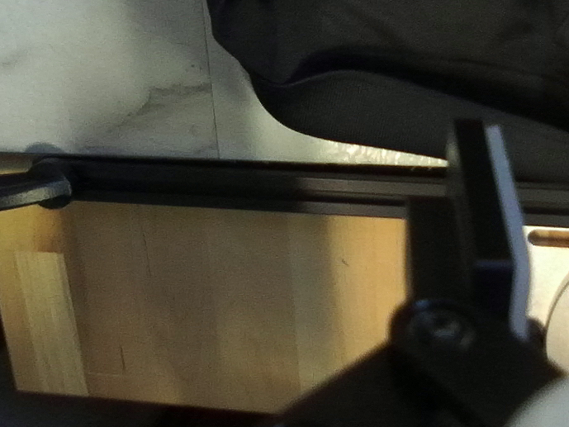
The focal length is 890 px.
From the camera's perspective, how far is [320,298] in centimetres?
49.0

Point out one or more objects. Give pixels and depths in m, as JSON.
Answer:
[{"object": "wooden board", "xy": [238, 297], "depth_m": 0.504}, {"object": "black rail", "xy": [272, 184], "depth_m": 0.447}]

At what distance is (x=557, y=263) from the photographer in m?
0.438

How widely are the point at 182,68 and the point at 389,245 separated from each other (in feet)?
0.454

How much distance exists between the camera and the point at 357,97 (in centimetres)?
38.8

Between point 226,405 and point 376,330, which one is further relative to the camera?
point 226,405

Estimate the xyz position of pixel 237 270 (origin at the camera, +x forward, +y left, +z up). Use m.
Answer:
(0.497, 0.025, -0.031)

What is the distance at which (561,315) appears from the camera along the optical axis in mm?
443

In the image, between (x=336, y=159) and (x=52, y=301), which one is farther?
(x=52, y=301)

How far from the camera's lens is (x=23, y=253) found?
533 millimetres

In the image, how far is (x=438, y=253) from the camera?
0.120m

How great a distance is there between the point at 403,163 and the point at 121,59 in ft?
0.491

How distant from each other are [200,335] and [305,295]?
0.232 ft

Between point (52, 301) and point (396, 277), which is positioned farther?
point (52, 301)

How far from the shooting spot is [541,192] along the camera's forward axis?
411 millimetres

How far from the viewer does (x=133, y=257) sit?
51.2 centimetres

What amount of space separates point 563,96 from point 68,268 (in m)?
0.299

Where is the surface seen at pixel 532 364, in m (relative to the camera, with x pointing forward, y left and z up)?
(0.095, -0.027, -0.016)
